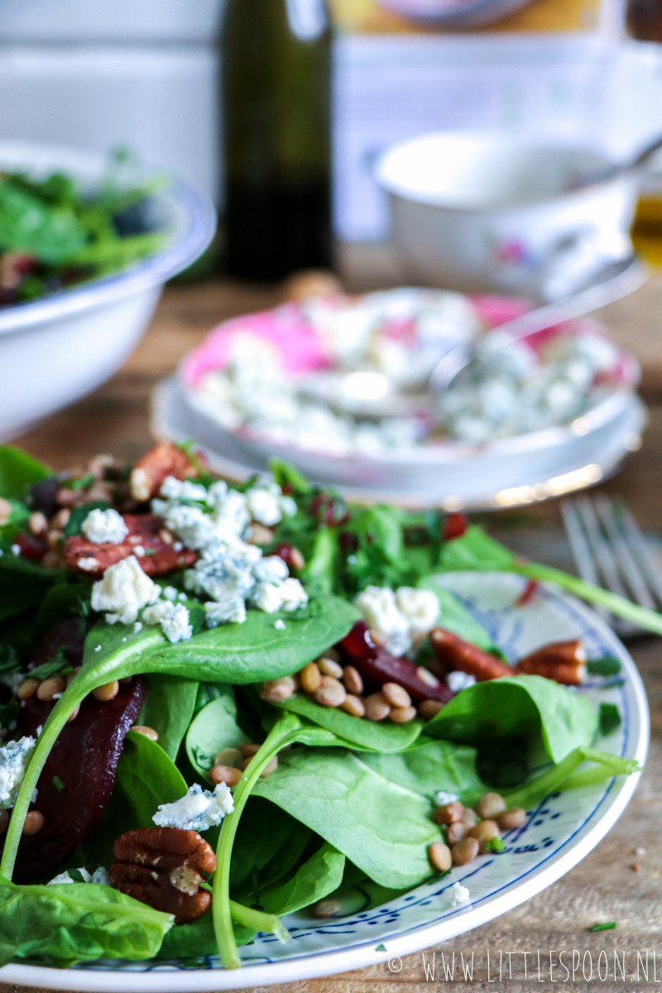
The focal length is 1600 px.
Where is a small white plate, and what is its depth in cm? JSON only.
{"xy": [429, 468], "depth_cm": 50.1}
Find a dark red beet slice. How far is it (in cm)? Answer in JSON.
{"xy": [75, 775], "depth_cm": 35.8}
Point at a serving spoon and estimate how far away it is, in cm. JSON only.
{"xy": [458, 357], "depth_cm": 58.3}
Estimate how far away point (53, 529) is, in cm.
40.3
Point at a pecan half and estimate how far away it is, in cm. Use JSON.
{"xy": [135, 538], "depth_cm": 38.5}
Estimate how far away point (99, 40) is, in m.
0.820
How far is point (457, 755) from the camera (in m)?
0.386
